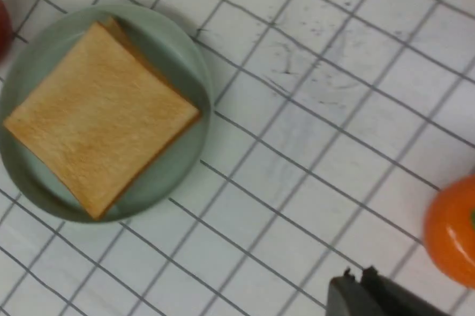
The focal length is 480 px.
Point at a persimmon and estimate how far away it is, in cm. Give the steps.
Position in the image: (463, 215)
Edges: (461, 179), (461, 284)
Size in the image = 284 - 179 = 105 px
Real size ≈ 6.8 cm
Depth = focal length · real size / size in the image = 480 · 6.8 / 105 = 31.1 cm
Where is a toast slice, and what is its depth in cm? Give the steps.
Position in the image: (104, 115)
Edges: (50, 168), (148, 68)
Size in the image = √((148 - 50)² + (168 - 68)²) = 140 px
Real size ≈ 11.1 cm
Depth = focal length · real size / size in the image = 480 · 11.1 / 140 = 38.1 cm
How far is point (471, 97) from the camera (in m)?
0.357
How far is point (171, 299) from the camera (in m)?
0.392
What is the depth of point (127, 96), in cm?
38.2
